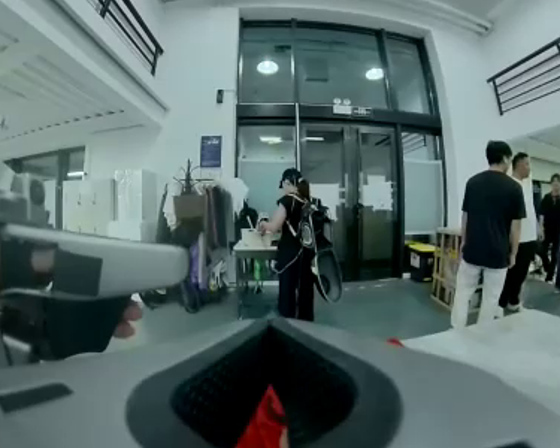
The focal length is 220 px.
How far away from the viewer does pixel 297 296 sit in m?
1.888

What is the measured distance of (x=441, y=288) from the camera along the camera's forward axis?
2.353 m

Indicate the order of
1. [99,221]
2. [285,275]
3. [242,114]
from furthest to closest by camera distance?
[242,114] → [99,221] → [285,275]

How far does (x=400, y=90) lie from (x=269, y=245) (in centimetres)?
343.6

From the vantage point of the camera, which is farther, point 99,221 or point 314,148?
point 314,148

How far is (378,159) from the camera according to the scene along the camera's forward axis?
3.245 metres

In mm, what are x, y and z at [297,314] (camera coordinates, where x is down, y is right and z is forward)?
(798, 161, 1927)

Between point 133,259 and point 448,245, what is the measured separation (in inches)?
114.97

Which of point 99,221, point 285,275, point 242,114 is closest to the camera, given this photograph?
point 285,275

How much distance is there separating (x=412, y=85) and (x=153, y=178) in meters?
4.417

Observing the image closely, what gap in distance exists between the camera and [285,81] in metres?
3.050

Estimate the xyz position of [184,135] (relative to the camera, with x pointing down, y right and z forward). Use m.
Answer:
(-1.173, -1.264, 2.701)

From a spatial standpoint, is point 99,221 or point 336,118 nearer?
point 99,221

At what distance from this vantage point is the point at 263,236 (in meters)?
2.249

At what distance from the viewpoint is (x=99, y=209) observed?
2.330m

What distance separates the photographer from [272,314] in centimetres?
229.0

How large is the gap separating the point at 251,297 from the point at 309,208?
148.1 centimetres

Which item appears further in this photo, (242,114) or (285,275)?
(242,114)

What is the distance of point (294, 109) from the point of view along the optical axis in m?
3.047

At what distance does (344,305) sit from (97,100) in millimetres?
3883

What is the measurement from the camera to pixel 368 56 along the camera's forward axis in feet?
10.337

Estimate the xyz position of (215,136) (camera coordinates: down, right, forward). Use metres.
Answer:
(-1.140, -0.836, 2.742)

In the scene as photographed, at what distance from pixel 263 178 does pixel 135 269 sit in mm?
3060
